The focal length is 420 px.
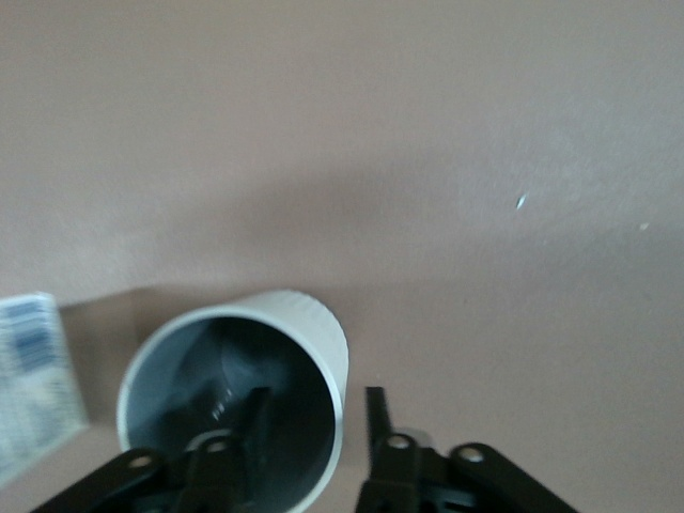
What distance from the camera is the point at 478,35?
0.774ft

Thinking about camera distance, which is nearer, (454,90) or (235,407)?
(235,407)

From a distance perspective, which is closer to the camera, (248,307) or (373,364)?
(248,307)

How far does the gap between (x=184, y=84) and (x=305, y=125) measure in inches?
3.09

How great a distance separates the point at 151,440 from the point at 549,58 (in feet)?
0.91

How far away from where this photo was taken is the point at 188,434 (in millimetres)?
181

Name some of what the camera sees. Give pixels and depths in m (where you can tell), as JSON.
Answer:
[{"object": "grey bowl", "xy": [304, 393], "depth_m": 0.226}, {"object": "cup", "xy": [311, 322]}]

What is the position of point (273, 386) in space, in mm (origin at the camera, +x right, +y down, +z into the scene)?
(-40, 71, 229)

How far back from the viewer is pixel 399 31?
239 millimetres

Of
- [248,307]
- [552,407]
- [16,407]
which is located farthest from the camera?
[552,407]

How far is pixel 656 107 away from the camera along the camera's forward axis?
230 mm

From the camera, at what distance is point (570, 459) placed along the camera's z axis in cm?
23.8

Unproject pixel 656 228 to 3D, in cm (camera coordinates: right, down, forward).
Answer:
(17.6, -1.7, 23.2)

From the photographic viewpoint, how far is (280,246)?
9.70 inches

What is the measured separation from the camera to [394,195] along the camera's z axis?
241 mm

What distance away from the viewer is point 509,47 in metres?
0.23

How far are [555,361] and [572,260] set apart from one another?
0.195ft

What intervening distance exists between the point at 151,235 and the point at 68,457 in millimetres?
151
